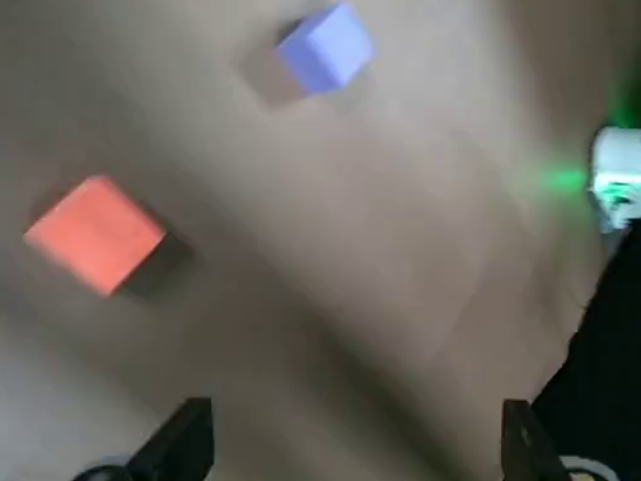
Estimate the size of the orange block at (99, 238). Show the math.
True size: about 6.9 cm
Edge pixels: (59, 202), (134, 270)
Apparent size = sqrt((134 - 59)^2 + (270 - 202)^2) = 101 px
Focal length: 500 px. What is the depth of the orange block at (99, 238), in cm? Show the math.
Depth = focal length * true size / apparent size = 500 * 6.9 / 101 = 34.2 cm
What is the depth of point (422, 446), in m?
0.71
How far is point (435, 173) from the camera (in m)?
0.69
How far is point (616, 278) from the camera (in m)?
1.05
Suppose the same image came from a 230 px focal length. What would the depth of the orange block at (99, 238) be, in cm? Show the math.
Depth = focal length * true size / apparent size = 230 * 6.9 / 101 = 15.7 cm
